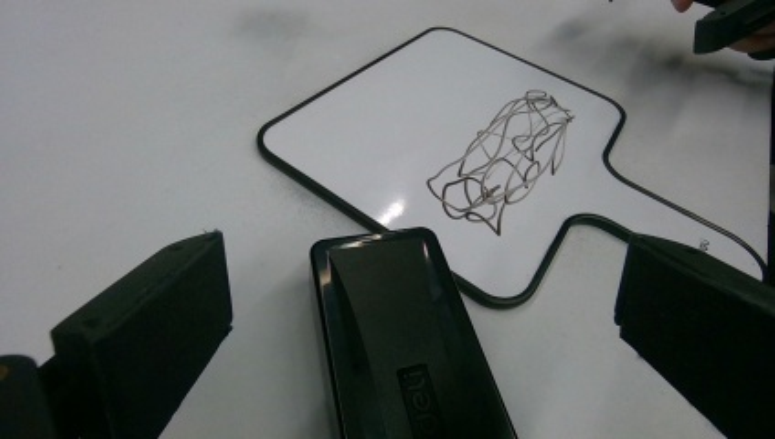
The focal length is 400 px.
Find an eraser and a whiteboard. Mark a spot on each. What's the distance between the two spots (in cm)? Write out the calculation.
Eraser: pixel (403, 339), depth ≈ 12.7 cm
Whiteboard: pixel (403, 110), depth ≈ 24.6 cm
Difference across the image ≈ 10.6 cm
Depth difference = 24.6 − 12.7 = 11.9 cm
Total distance = √(difference across the image² + depth difference²) = √(10.6² + 11.9²) = 15.9 cm
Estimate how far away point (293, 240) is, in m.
0.180
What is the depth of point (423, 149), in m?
0.225
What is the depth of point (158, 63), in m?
0.252
